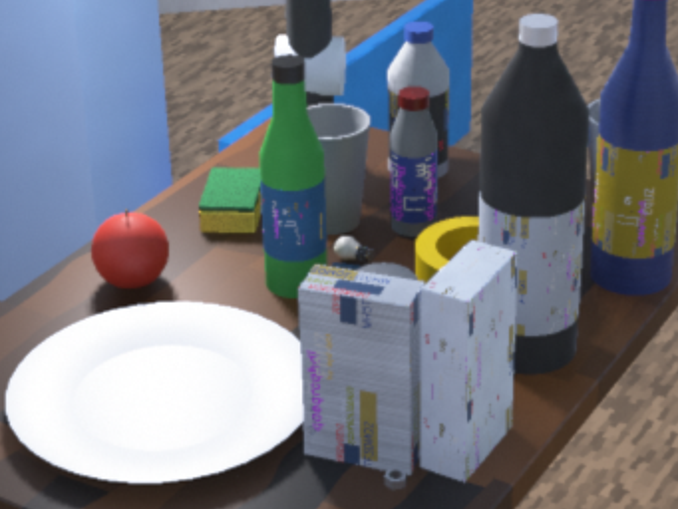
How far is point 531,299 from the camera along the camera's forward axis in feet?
4.562

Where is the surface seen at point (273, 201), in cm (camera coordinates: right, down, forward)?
(-6.0, -4.8, 150.0)

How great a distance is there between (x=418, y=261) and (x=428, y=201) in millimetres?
125

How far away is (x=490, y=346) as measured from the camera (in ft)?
4.188

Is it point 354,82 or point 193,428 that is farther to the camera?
point 354,82

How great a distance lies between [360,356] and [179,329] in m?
0.271

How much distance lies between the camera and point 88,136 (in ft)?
8.416

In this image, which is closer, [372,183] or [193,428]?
[193,428]

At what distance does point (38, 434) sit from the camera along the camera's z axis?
134.3cm

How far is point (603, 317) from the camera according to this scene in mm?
1507

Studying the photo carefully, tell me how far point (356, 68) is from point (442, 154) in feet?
3.962

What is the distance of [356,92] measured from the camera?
2948mm

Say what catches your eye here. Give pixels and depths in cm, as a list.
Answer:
- sponge [231,201]: 164.9 cm
- bottle [414,164]: 160.2 cm
- box [466,358]: 124.2 cm

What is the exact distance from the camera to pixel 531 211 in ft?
4.424

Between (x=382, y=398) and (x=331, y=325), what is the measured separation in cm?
7.3

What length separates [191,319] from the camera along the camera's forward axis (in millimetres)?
1494

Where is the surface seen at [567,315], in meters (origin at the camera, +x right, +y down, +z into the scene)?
(0.196, 0.052, 1.413)

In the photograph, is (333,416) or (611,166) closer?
(333,416)
